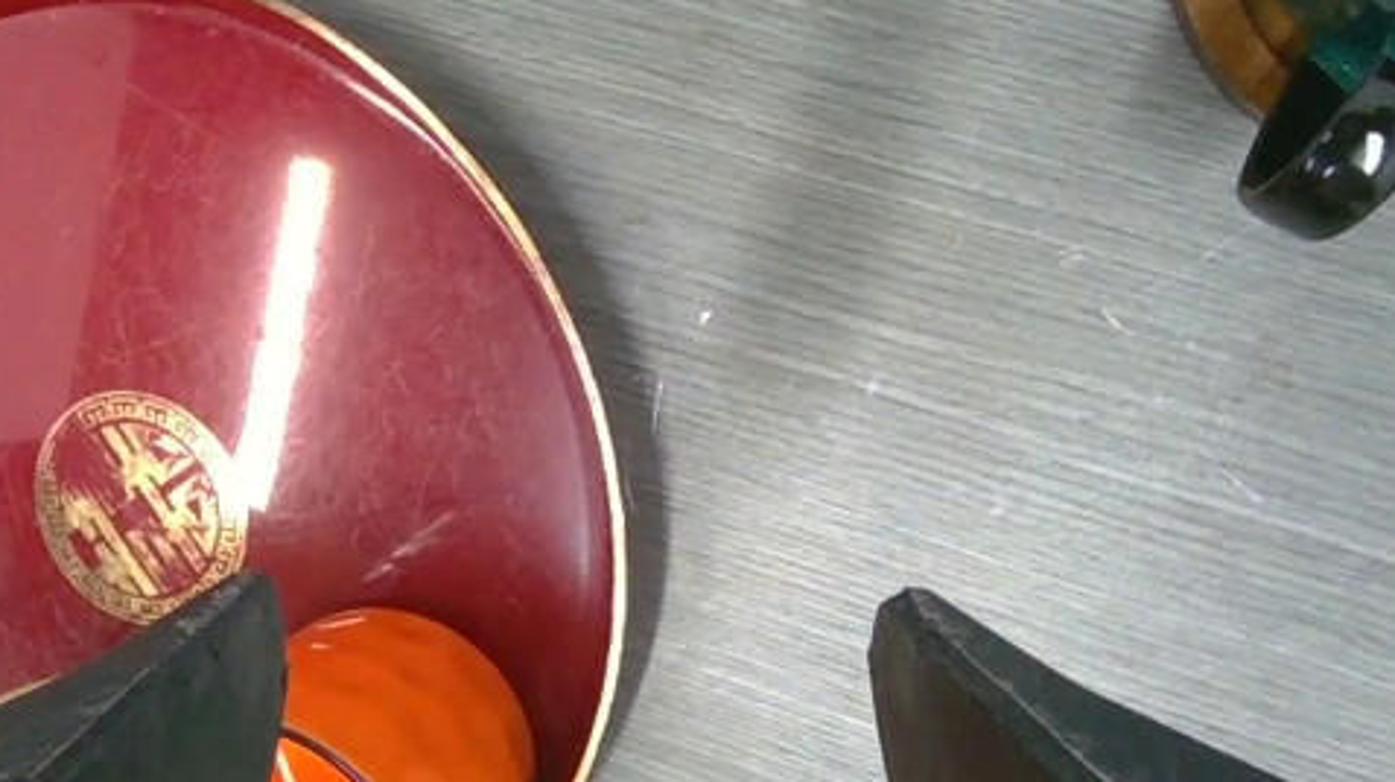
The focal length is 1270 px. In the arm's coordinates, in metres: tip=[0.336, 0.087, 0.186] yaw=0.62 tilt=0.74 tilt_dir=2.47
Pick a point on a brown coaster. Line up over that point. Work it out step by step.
Brown coaster: at (1238, 24)
Spot straight below the gripper: (756, 405)
Offset right in the picture ≈ 0.101 m
Offset up in the picture ≈ 0.085 m
Picture right, in the arm's axes = (cos(yaw), sin(yaw)) = (cos(0.62), sin(0.62)) = (0.814, 0.581)
Picture up, in the arm's axes = (-sin(yaw), cos(yaw)) = (-0.581, 0.814)
Move = offset right * picture right + offset up * picture up = 0.101 * (0.814, 0.581) + 0.085 * (-0.581, 0.814) = (0.033, 0.128) m
Goal = tip + move = (0.336, 0.087) + (0.033, 0.128) = (0.369, 0.215) m
Length of the move = sqrt(0.033^2 + 0.128^2) = 0.132 m
Lined up already (within 0.02 m)? 0.132 >= 0.02, so no
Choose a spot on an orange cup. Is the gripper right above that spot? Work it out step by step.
Orange cup: at (404, 768)
Spot straight below the gripper: (756, 405)
Offset right in the picture ≈ -0.068 m
Offset up in the picture ≈ -0.074 m
Picture right, in the arm's axes = (cos(yaw), sin(yaw)) = (cos(0.62), sin(0.62)) = (0.814, 0.581)
Picture up, in the arm's axes = (-sin(yaw), cos(yaw)) = (-0.581, 0.814)
Move = offset right * picture right + offset up * picture up = -0.068 * (0.814, 0.581) + (-0.074) * (-0.581, 0.814) = (-0.012, -0.100) m
Goal = tip + move = (0.336, 0.087) + (-0.012, -0.100) = (0.324, -0.013) m
Length of the move = sqrt((-0.012)^2 + (-0.100)^2) = 0.101 m
Lined up (within 0.02 m)? 0.101 >= 0.02, so no
